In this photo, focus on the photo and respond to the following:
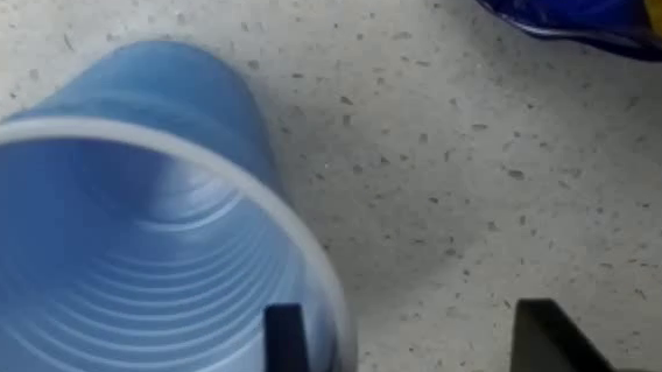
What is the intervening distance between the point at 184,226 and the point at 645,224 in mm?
142

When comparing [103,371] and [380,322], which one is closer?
[103,371]

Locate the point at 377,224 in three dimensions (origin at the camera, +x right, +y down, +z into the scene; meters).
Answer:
(0.014, 0.012, 0.269)

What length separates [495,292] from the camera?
0.921 feet

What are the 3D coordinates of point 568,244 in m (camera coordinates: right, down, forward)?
(0.074, 0.019, 0.274)

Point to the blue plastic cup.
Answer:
[110, 261]

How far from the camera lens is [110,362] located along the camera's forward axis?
19.9 cm

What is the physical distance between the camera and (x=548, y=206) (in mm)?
269

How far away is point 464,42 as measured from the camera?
24.7 cm

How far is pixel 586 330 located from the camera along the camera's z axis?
11.32 inches

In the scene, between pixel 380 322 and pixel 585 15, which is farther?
pixel 380 322

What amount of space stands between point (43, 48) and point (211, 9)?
0.163 ft

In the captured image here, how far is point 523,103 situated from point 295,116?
66mm

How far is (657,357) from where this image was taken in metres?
0.29

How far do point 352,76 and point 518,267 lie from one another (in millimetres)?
83

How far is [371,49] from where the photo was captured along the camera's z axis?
24.7 cm

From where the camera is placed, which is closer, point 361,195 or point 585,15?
point 585,15

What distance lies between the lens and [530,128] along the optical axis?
258mm
